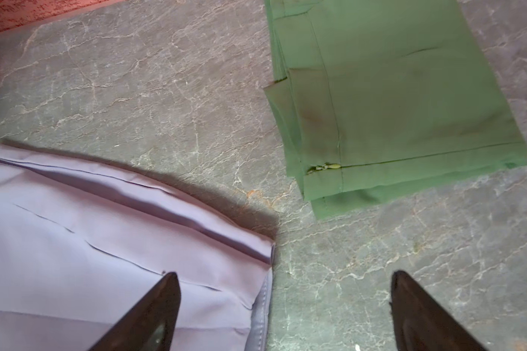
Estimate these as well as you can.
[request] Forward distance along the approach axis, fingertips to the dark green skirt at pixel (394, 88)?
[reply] Estimated 174 millimetres.
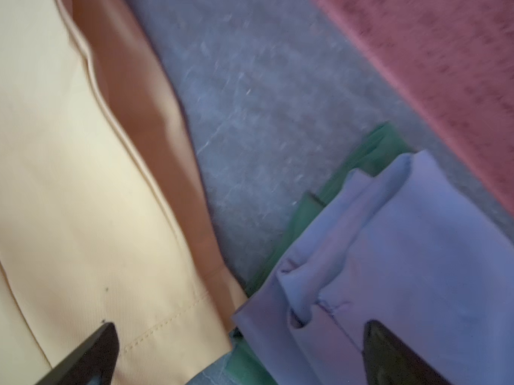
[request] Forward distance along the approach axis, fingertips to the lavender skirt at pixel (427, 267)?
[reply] Estimated 87 millimetres.
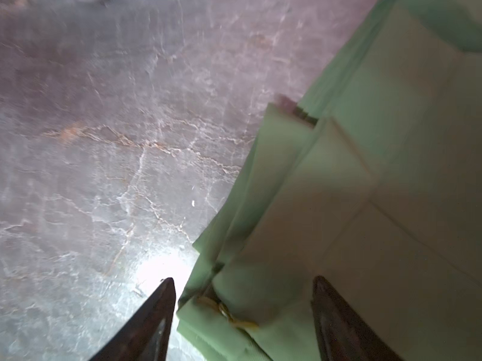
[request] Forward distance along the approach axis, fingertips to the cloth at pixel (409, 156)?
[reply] Estimated 33 millimetres.
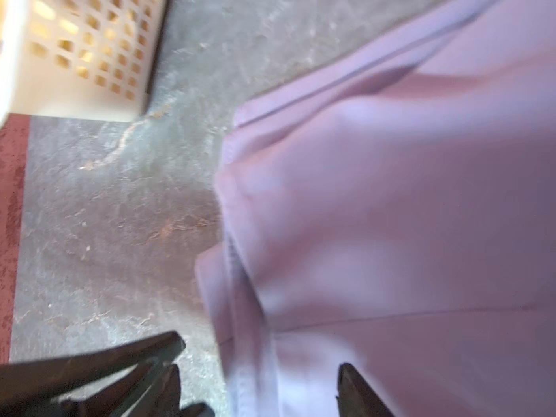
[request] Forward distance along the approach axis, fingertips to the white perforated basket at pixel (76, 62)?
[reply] Estimated 148 millimetres.
